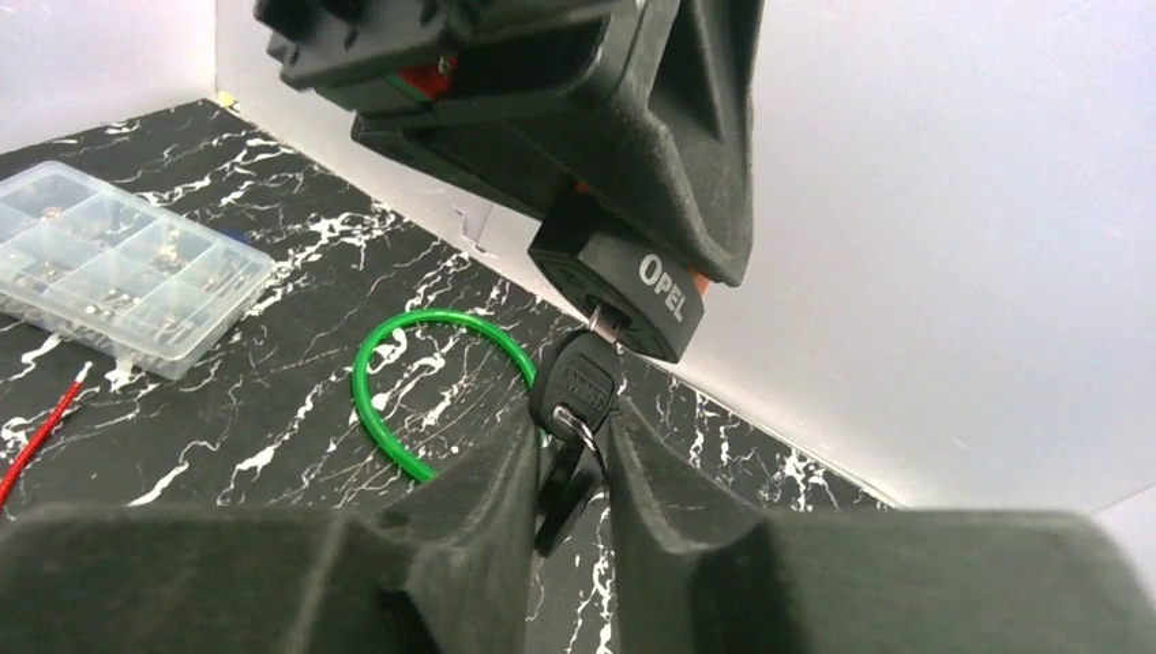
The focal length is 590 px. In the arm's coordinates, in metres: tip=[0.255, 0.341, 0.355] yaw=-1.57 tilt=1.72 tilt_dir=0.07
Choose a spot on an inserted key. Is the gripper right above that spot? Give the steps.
Inserted key: at (581, 380)
Spot straight below the gripper: (547, 402)
Gap right in the picture ≈ 0.000 m
Gap up in the picture ≈ -0.012 m (as if seen from straight overhead; perspective puts the point's pixel above the landing spot)
Picture right, in the arm's axes = (cos(yaw), sin(yaw)) = (cos(-1.57), sin(-1.57)) = (0.001, -1.000)
Picture up, in the arm's axes = (-sin(yaw), cos(yaw)) = (1.000, 0.001)
Move = gap right × picture right + gap up × picture up = 0.000 × (0.001, -1.000) + (-0.012) × (1.000, 0.001) = (-0.012, 0.000) m
Target = tip + move = (0.255, 0.341) + (-0.012, 0.000) = (0.243, 0.341) m
Distance to move = √((-0.012)² + 0.000²) = 0.012 m
Lined up (within 0.02 m)? 0.012 < 0.02, so yes
